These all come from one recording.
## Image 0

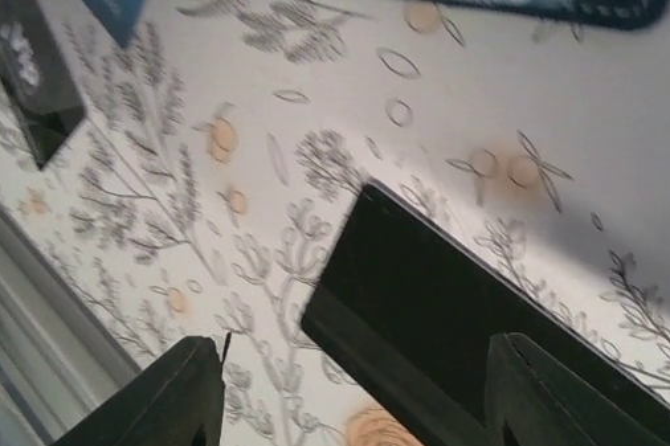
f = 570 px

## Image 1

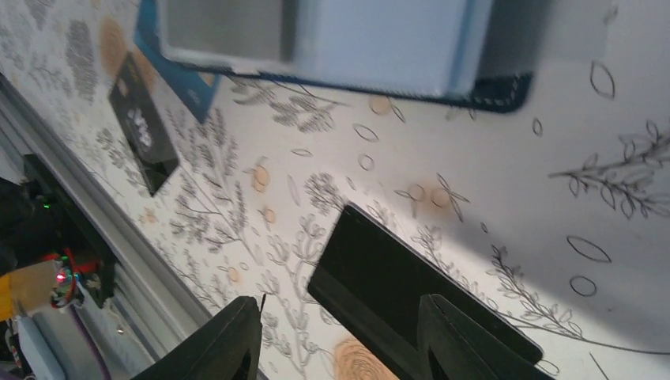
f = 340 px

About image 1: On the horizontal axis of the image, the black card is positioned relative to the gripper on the left.
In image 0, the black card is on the left.
